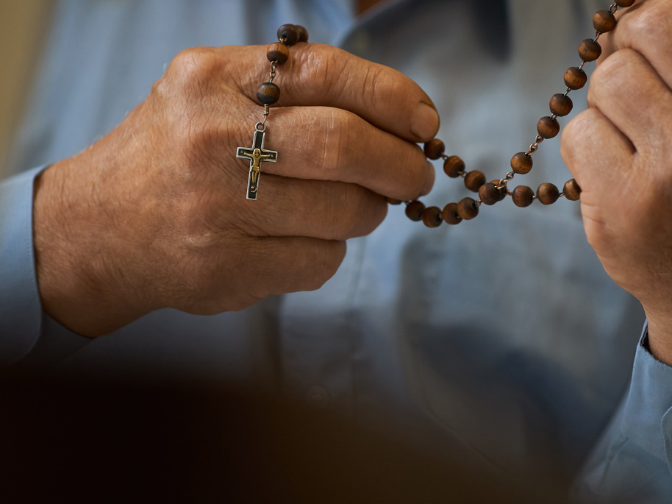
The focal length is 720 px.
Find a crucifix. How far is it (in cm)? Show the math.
Position in the image: (256, 160)
Endpoints: (251, 199), (259, 124)
Size in the image = sqrt((259 - 251)**2 + (199 - 124)**2) = 75 px
Actual size ~ 2.6 cm
Distance = focal length * actual size / size in the image = 720 * 2.6 / 75 = 25.0 cm
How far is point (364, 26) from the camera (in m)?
0.378
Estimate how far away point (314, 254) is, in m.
0.282
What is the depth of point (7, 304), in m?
0.307
